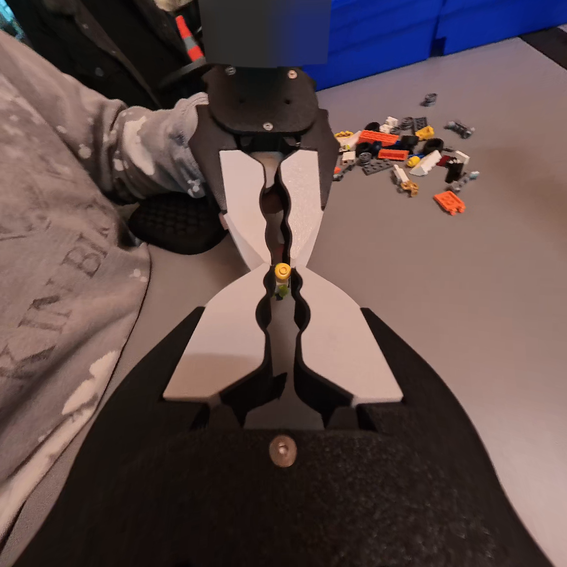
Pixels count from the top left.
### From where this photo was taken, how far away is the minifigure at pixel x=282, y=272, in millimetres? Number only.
138

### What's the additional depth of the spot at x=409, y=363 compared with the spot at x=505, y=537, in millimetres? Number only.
31

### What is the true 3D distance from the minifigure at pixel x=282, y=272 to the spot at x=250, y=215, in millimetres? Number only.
43

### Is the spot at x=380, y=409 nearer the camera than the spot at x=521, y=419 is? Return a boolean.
true

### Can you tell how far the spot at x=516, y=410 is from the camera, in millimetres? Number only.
146

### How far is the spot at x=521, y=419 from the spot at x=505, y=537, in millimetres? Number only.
151

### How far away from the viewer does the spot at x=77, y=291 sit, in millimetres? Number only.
222

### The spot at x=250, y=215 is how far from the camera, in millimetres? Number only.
149

